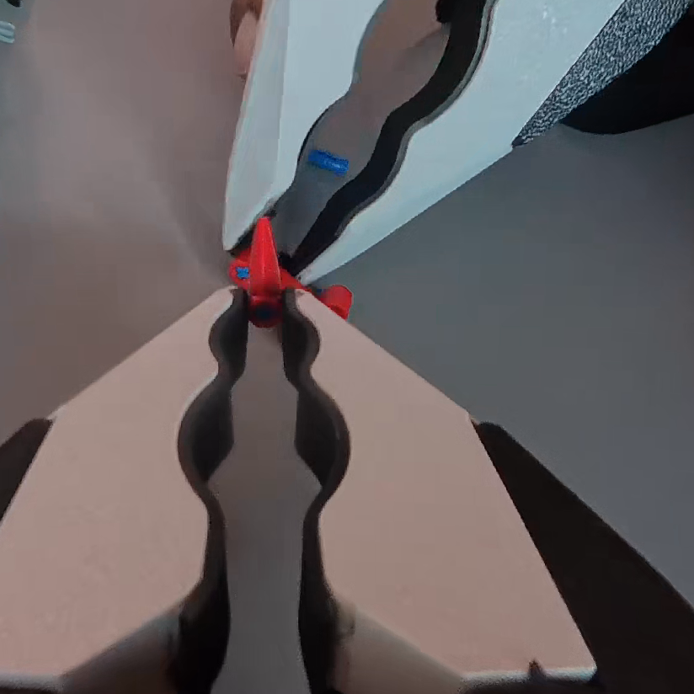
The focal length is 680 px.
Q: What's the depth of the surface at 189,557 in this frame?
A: 0.07 meters.
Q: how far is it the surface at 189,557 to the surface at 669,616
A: 0.05 meters.
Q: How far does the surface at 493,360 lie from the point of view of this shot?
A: 0.22 meters.
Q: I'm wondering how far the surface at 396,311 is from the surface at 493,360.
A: 0.04 meters.
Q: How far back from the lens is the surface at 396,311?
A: 0.21 meters.
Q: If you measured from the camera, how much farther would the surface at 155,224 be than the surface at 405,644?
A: 0.11 meters.
